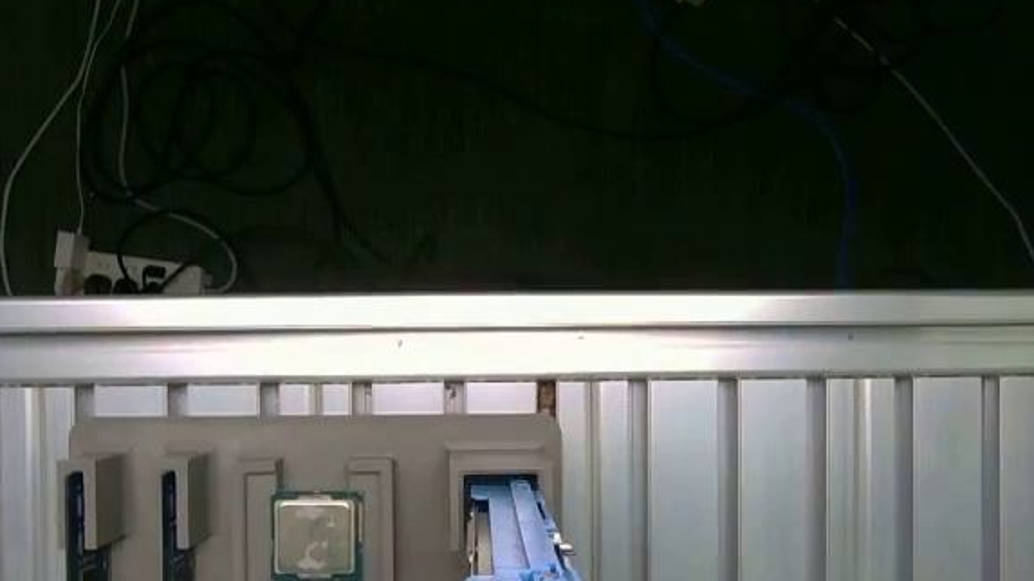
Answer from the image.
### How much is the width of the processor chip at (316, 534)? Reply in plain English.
Width-wise, the processor chip at (316, 534) comes in at 3.5 centimetres.

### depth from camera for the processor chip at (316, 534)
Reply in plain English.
The z-distance from the camera to the processor chip at (316, 534) is 28.7 centimetres.

